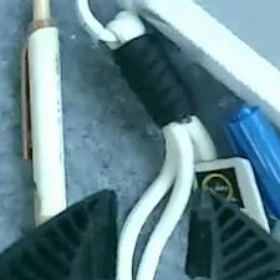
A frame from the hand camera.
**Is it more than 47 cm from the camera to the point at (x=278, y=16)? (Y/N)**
N

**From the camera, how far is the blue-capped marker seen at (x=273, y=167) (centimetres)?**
The camera is 18.1 cm from the blue-capped marker seen at (x=273, y=167).

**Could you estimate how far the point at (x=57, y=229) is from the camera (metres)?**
Somewhere near 0.114 m.

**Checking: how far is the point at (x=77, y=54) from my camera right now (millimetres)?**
Depth: 199 mm.

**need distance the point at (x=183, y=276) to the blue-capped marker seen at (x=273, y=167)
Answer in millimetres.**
Somewhere around 53 mm.

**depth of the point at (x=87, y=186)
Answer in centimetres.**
20.2 cm, roughly.

